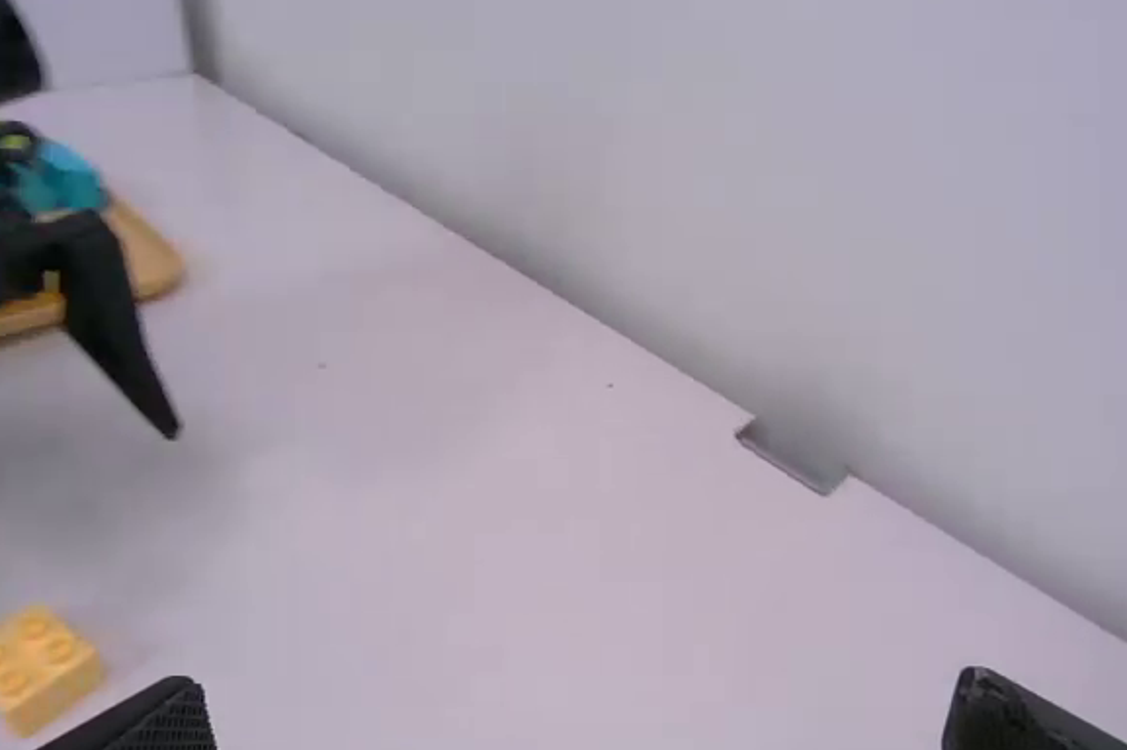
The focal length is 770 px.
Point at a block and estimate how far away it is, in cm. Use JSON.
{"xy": [32, 668], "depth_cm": 27.1}
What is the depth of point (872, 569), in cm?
39.5
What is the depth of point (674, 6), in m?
0.436
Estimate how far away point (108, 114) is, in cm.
70.1
